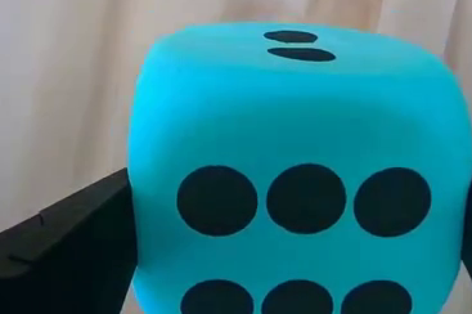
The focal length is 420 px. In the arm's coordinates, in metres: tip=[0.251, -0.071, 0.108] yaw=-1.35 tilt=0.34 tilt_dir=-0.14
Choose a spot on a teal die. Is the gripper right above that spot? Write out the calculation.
Teal die: at (301, 143)
Spot straight below the gripper: (299, 177)
Offset right in the image ≈ -0.006 m
Offset up in the image ≈ 0.012 m
Image right, in the arm's axes = (cos(yaw), sin(yaw)) = (cos(-1.35), sin(-1.35)) = (0.219, -0.976)
Image up, in the arm's axes = (-sin(yaw), cos(yaw)) = (0.976, 0.219)
Move = offset right × image right + offset up × image up = -0.006 × (0.219, -0.976) + 0.012 × (0.976, 0.219) = (0.010, 0.008) m
Target = tip + move = (0.251, -0.071) + (0.010, 0.008) = (0.261, -0.063) m
Distance to move = √(0.010² + 0.008²) = 0.013 m
Lined up (within 0.02 m)? 0.013 < 0.02, so yes
